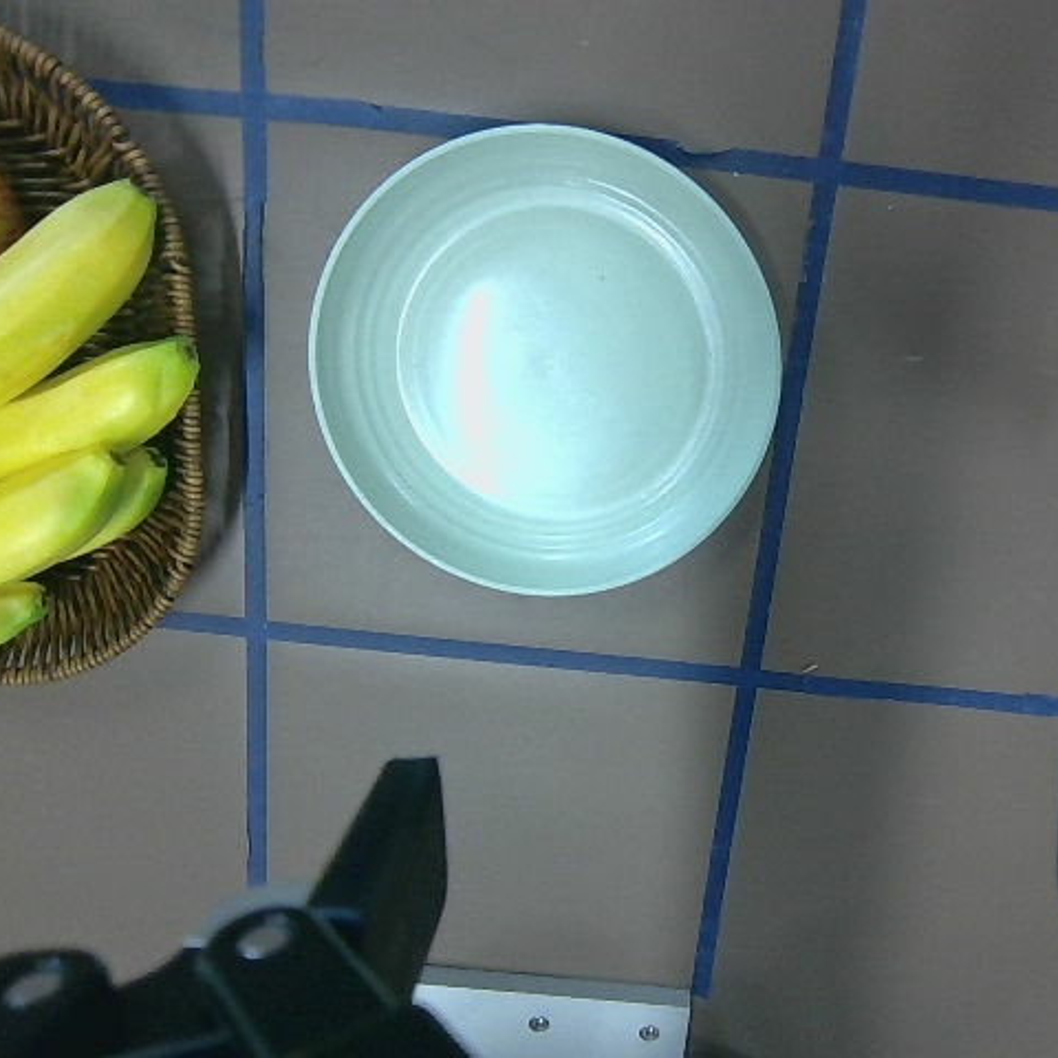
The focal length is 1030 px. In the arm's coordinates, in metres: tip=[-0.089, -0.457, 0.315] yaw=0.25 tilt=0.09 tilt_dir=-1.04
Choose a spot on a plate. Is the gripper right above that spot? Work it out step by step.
Plate: at (549, 342)
Spot straight below the gripper: (699, 413)
Error right in the picture ≈ -0.064 m
Error up in the picture ≈ 0.031 m
Picture right, in the arm's axes = (cos(yaw), sin(yaw)) = (cos(0.25), sin(0.25)) = (0.969, 0.247)
Picture up, in the arm's axes = (-sin(yaw), cos(yaw)) = (-0.247, 0.969)
Move = error right × picture right + error up × picture up = -0.064 × (0.969, 0.247) + 0.031 × (-0.247, 0.969) = (-0.070, 0.014) m
Goal = tip + move = (-0.089, -0.457) + (-0.070, 0.014) = (-0.159, -0.443) m
Length of the move = √((-0.070)² + 0.014²) = 0.071 m
Lined up (within 0.02 m)? 0.071 ≥ 0.02, so no
